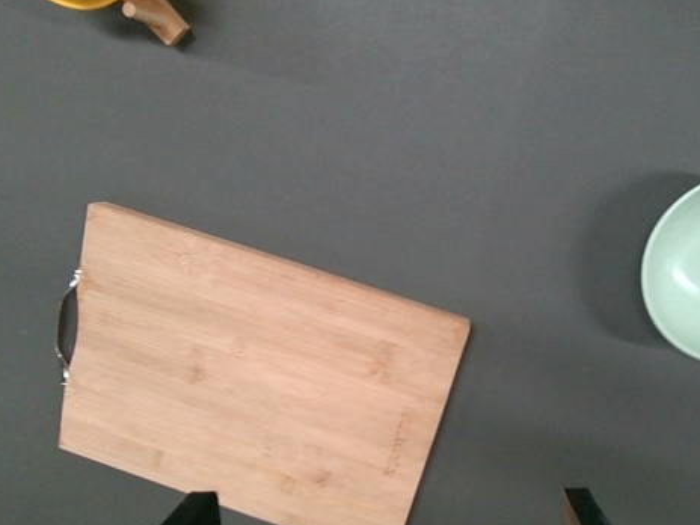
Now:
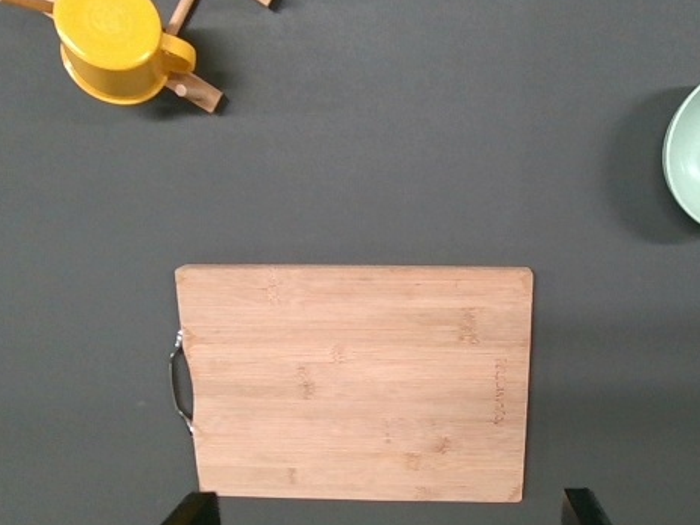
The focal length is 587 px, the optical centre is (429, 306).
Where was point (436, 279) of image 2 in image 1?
[363, 302]
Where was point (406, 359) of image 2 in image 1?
[308, 376]
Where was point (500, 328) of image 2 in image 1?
[417, 375]
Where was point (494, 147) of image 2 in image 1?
[468, 176]
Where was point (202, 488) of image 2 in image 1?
[62, 440]
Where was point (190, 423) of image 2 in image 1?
[66, 369]
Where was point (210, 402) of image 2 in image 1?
[91, 354]
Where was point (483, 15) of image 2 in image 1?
[497, 27]
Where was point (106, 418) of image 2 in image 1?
out of view
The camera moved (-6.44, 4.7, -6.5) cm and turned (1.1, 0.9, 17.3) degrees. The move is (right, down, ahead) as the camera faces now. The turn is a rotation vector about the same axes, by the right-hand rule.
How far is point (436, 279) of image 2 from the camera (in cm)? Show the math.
Match in image 1: (363, 302)
Lens distortion: small
With the camera's turn undone = (363, 302) rotated by (-1.1, -0.9, -17.3) degrees = (357, 334)
Shift in x = 357 - 436 = -79 px
Pixels from centre = 357 - 429 = -72 px
Depth = (focal length × move right - pixels from centre × move ahead) / shift = (587 × (-6.44) - (-72) × (-6.5)) / (-79) = (-3780.28 - 468) / (-79) = -4248.28 / (-79) = 53.8 cm
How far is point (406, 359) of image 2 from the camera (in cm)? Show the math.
Match in image 1: (308, 376)
Lens distortion: small
With the camera's turn undone = (308, 376) rotated by (-1.1, -0.9, -17.3) degrees = (326, 422)
Shift in x = 326 - 406 = -80 px
Pixels from centre = 326 - 429 = -103 px
Depth = (focal length × move right - pixels from centre × move ahead) / shift = (587 × (-6.44) - (-103) × (-6.5)) / (-80) = (-3780.28 - 669.5) / (-80) = -4449.78 / (-80) = 55.6 cm
